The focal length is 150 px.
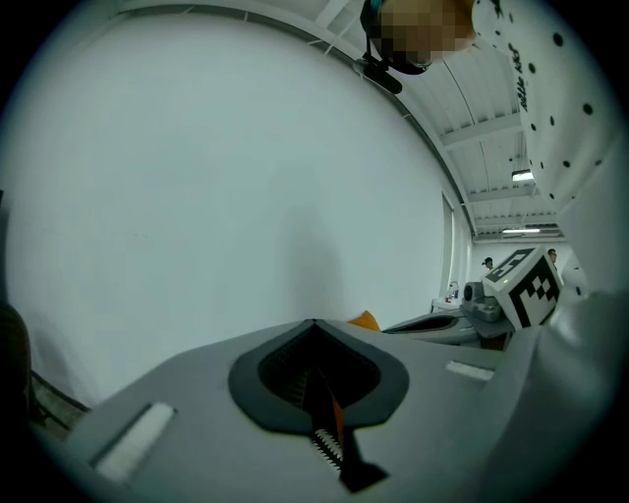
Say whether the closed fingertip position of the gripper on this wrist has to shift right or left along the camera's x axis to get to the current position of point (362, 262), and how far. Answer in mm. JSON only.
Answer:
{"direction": "right", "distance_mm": 229}

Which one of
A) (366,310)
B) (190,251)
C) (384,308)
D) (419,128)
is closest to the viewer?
(190,251)

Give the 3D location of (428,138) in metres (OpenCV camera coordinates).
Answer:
(1.406, -1.377, 1.291)

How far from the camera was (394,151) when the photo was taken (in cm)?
92.5

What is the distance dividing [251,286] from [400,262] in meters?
0.90

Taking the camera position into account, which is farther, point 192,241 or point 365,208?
point 365,208

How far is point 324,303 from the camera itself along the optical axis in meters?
0.60

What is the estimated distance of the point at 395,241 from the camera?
2.872 ft

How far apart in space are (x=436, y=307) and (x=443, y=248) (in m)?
0.73

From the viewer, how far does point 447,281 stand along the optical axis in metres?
1.95

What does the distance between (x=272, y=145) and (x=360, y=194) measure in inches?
18.51

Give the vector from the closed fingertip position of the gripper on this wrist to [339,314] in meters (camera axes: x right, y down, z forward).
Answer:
(0.106, 0.247, 0.533)

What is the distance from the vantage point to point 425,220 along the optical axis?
1147 mm

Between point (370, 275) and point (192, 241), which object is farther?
point (370, 275)

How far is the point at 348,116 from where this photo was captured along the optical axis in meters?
0.70

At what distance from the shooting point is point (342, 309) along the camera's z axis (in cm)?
65.3

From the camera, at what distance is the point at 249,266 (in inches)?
18.10

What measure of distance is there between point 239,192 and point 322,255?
391 millimetres

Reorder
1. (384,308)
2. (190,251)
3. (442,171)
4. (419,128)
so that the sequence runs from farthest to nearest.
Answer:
(442,171) > (419,128) > (384,308) > (190,251)

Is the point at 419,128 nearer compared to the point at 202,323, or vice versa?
the point at 202,323

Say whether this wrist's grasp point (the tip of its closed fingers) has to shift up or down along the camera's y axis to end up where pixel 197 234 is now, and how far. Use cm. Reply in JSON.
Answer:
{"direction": "up", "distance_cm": 10.0}

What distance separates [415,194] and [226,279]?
140.0 centimetres

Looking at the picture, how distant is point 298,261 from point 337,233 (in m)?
0.22

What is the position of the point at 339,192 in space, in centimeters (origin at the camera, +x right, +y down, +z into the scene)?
(11.5, -26.6, 65.3)

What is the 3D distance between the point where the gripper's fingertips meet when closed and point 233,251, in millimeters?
423

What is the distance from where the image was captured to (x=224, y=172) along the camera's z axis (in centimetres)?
41.5

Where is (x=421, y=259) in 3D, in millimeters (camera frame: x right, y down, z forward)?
(891, 86, 1086)
